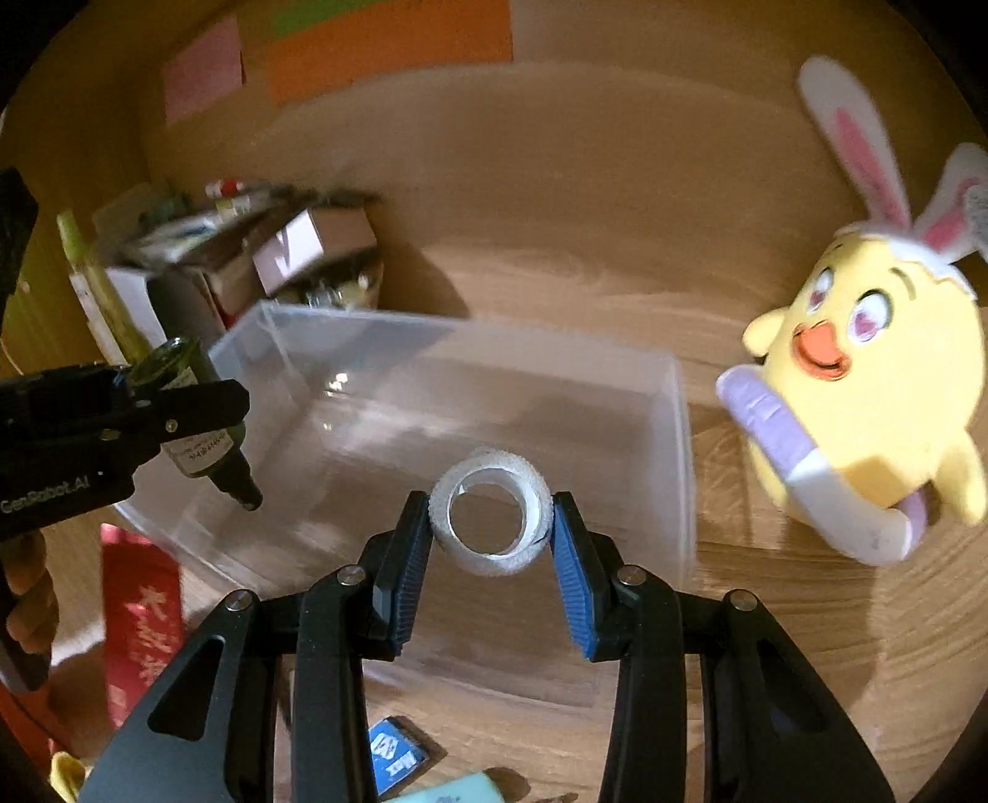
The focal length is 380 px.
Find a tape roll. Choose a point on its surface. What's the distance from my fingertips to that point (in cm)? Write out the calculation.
Where the fingertips would meet: at (489, 515), depth ~ 12.9 cm
Tape roll: at (506, 469), depth ~ 11.8 cm
Forward = object depth - fingertip depth = 11.8 - 12.9 = -1.1 cm
Right of the fingertips ~ 0.5 cm
Down from the fingertips ~ -1.8 cm
Total distance = sqrt(forward**2 + right**2 + down**2) = sqrt((-1.1)**2 + 0.5**2 + (-1.8)**2) = 2.2 cm
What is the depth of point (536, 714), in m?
0.128
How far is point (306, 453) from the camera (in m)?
0.230
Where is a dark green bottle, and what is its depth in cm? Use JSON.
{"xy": [214, 456], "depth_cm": 12.8}
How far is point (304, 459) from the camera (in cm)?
22.8
